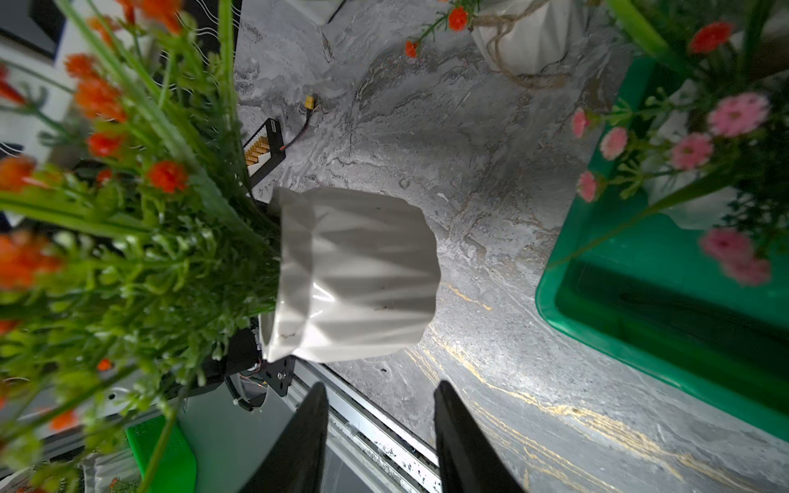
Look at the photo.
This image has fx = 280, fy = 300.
Q1. Of the two sideways gaps around the potted gypsophila at <708, 160>, is the gap to the left border the smaller one?
A1. no

Q2. Would a leftward sideways sweep of the gripper, in the camera's view, be the direction that could clip the potted gypsophila at <708, 160>?
A2. no

